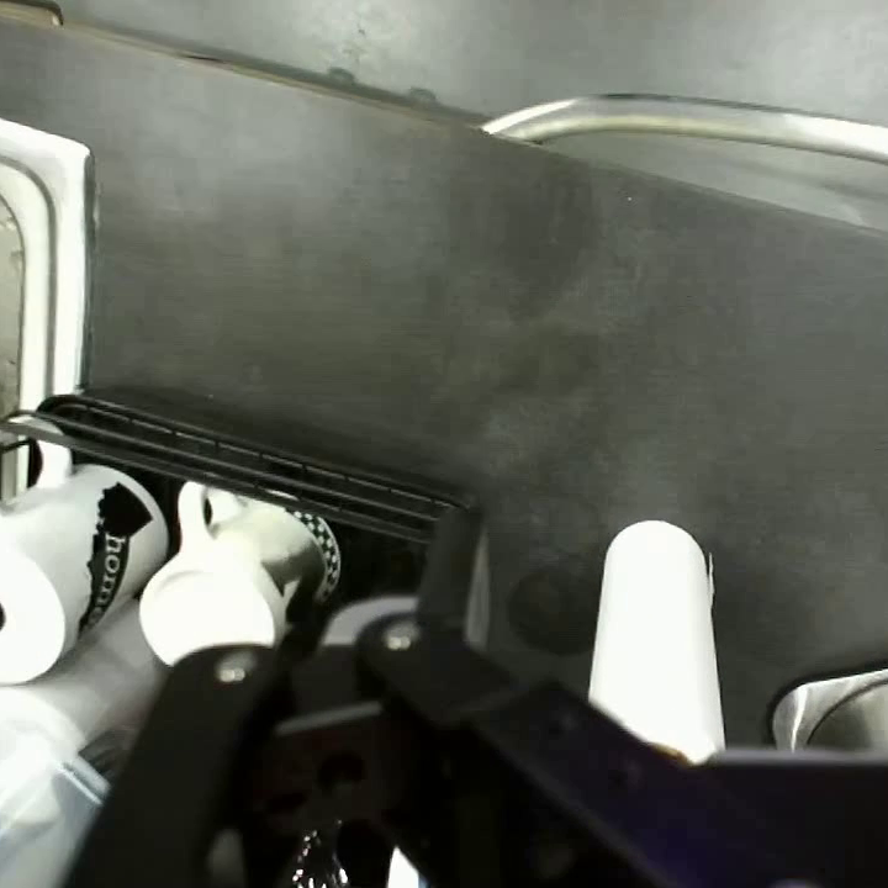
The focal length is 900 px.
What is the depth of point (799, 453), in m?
0.551
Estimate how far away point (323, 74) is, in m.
1.367
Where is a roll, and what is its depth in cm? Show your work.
Location: (653, 657)
Edges: (593, 647), (713, 638)
Span in the image = √((713 - 593)² + (647 - 638)²) = 120 px
True span ≈ 6.2 cm
Depth = focal length · true span / span in the image = 900 · 6.2 / 120 = 46.5 cm
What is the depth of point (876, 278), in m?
0.514
